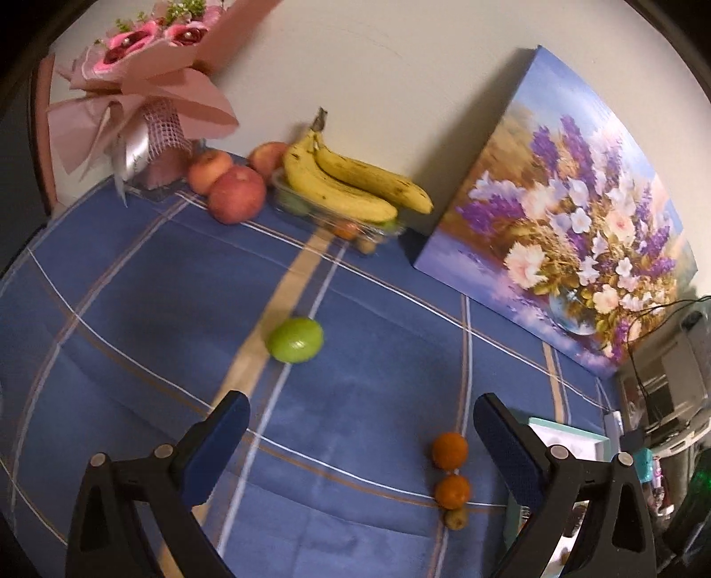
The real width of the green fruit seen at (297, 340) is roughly 0.05 m.
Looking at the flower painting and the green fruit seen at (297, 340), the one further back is the flower painting.
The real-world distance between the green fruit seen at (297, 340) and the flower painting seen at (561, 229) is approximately 0.38 m.
